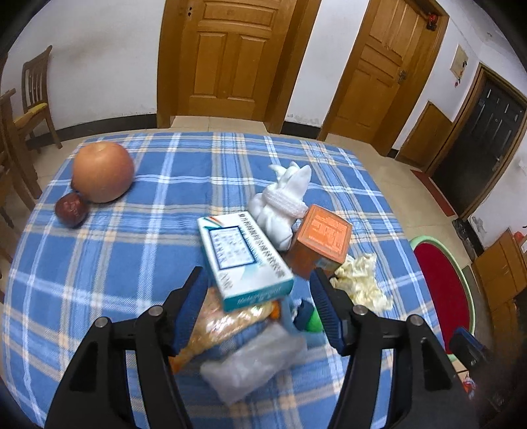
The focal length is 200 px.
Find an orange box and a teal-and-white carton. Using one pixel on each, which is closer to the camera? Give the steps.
Orange box: at (321, 242), depth ≈ 15.5 cm
Teal-and-white carton: at (249, 271), depth ≈ 12.8 cm
Comparison: 12.8 < 15.5
Answer: teal-and-white carton
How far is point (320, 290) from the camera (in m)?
0.096
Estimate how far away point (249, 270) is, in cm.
12.9
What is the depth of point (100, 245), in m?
0.151
